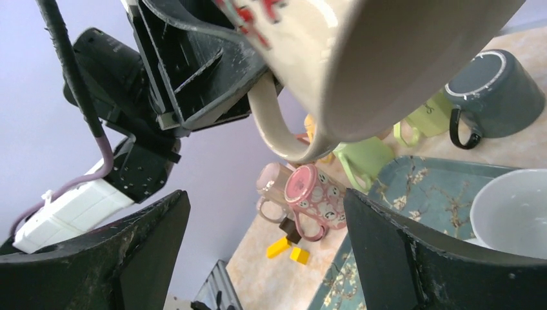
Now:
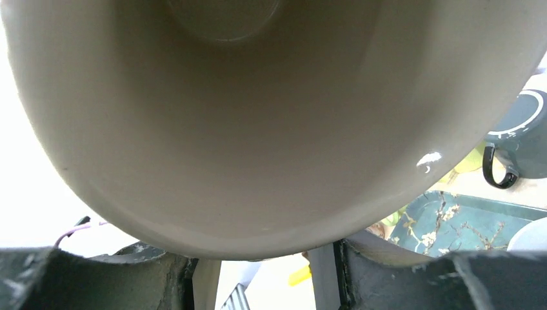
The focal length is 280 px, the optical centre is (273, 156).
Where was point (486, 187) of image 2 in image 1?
[453, 149]
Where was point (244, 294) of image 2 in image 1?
[226, 269]
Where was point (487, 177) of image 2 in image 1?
[454, 139]
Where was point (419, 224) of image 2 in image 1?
[391, 189]
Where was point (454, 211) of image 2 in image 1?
[423, 174]
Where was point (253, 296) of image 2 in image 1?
[238, 269]
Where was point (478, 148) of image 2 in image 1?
[442, 108]
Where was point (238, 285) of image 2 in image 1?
[219, 261]
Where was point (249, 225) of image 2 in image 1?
moved
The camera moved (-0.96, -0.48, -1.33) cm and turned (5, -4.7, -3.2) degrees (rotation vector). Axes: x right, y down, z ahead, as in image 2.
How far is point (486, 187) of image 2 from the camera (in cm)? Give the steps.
Match in image 1: (453, 149)
Lens distortion: small
Without the rotation = (453, 149) rotated by (-5, 4.7, 3.2) degrees = (487, 185)
Shift in y = 185 - 187 = -2 px, too small to triangulate
Depth ≈ 41.4 cm
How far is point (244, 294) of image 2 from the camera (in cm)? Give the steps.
Match in image 1: (226, 269)
Lens distortion: small
Without the rotation = (226, 269) rotated by (-5, 4.7, 3.2) degrees = (241, 295)
Shift in x = 241 - 244 = -3 px, too small to triangulate
Depth ≈ 81.4 cm
